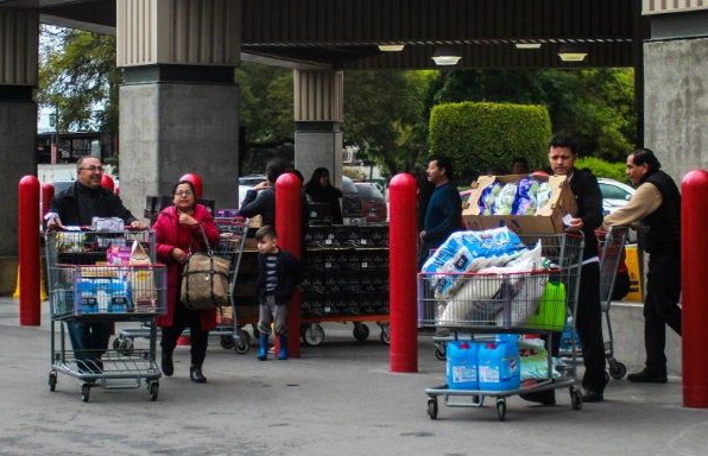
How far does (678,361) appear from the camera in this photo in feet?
40.8

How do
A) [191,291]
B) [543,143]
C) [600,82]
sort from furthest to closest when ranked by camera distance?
[600,82] > [543,143] > [191,291]

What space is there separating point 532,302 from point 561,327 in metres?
0.36

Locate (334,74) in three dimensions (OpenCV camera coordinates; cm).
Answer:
(-40, -318, 3117)

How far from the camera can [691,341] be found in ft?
35.1

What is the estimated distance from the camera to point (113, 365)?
13.5 metres

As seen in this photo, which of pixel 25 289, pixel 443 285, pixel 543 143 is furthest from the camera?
pixel 543 143

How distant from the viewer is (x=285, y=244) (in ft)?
47.9

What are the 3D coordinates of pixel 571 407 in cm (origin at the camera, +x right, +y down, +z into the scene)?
(157, 130, 1090)

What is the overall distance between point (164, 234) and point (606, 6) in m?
13.8

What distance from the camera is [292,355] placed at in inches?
579

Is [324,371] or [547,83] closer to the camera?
[324,371]

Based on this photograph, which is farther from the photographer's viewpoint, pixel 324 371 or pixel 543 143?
pixel 543 143

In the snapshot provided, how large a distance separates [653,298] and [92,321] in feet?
14.4

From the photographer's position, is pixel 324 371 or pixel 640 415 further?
pixel 324 371

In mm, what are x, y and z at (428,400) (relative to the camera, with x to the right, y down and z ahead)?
(527, 1227, 10711)

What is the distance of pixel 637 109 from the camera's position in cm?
2355

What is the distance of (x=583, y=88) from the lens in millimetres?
59197

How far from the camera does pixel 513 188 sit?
1080cm

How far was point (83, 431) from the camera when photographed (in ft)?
32.3

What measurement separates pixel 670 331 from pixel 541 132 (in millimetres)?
32604

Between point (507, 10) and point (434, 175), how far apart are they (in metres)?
10.6

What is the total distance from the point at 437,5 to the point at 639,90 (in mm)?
3513
